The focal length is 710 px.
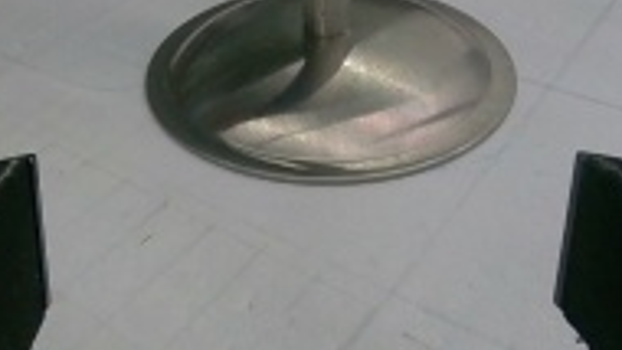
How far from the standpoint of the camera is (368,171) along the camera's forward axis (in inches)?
9.42

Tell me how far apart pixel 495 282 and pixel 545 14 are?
6.53 inches

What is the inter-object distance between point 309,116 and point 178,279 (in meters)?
0.084

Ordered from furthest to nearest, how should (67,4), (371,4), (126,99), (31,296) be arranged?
(67,4)
(371,4)
(126,99)
(31,296)

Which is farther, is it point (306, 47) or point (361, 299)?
point (306, 47)

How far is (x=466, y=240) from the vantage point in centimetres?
22.0

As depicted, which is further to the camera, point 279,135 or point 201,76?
point 201,76

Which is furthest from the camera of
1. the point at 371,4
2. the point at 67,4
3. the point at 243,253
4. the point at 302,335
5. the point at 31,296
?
the point at 67,4

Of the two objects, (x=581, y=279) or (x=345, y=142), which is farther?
(x=345, y=142)

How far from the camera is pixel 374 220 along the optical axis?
0.741ft

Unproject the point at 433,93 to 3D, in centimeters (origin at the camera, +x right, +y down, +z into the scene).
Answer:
(4.5, -3.0, 27.1)

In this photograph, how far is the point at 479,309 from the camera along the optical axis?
0.199 m

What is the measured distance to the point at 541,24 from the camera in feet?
1.052

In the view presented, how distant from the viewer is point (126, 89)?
28.4cm

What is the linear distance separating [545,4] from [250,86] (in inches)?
5.85

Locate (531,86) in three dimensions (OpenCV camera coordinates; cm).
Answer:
(8.4, -3.4, 28.4)

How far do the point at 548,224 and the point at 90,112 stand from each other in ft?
0.556

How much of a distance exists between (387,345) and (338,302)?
0.061 feet

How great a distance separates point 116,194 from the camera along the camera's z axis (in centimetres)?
23.5

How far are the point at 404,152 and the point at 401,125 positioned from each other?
14mm

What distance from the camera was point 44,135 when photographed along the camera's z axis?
261 millimetres

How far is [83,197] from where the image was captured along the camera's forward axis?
0.234m

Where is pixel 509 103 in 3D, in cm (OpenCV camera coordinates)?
(7.2, -2.7, 27.1)
